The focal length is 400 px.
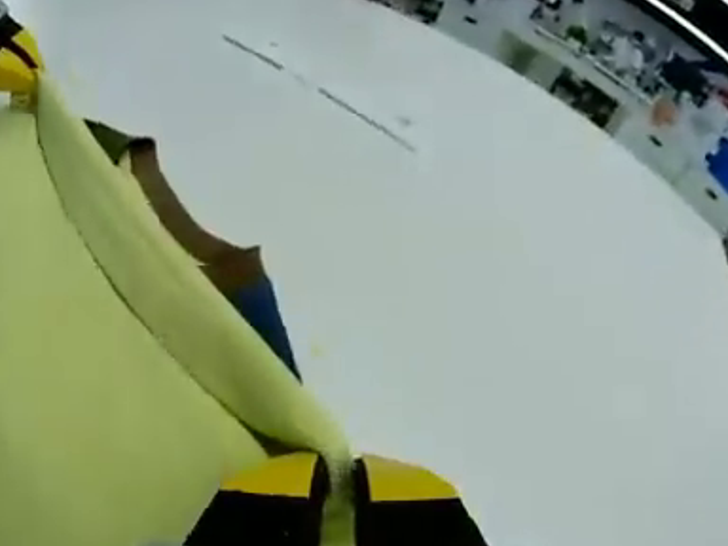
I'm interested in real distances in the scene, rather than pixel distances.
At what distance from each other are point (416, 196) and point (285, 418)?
0.19m

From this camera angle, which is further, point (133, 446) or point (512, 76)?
point (512, 76)

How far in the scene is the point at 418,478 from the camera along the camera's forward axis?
3.68 inches

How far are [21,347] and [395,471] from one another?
0.455 feet

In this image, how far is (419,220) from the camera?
0.829 ft

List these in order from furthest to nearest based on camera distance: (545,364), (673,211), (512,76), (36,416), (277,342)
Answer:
(512,76) > (673,211) > (545,364) > (277,342) > (36,416)

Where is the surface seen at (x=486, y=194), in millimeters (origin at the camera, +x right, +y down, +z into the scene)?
(98, -62, 308)

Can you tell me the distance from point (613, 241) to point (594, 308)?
5.14 inches

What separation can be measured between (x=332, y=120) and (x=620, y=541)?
34.9 cm

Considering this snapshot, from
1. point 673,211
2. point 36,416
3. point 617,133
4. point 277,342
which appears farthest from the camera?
point 617,133

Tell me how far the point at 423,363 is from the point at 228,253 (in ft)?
0.34

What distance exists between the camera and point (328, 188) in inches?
9.70

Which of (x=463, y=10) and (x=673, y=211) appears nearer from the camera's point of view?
(x=673, y=211)

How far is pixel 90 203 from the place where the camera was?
157 millimetres

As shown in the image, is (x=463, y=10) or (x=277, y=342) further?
(x=463, y=10)

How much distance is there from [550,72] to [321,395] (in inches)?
180.60

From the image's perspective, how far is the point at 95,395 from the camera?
0.362 ft

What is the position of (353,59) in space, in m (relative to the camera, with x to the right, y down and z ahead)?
(-0.009, -0.263, 0.448)

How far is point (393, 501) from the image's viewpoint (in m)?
0.08

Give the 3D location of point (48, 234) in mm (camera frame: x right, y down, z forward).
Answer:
(-148, -18, 147)

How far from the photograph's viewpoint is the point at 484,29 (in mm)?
1855

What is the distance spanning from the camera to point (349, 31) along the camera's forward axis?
1.812ft

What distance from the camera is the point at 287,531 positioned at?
6.9cm
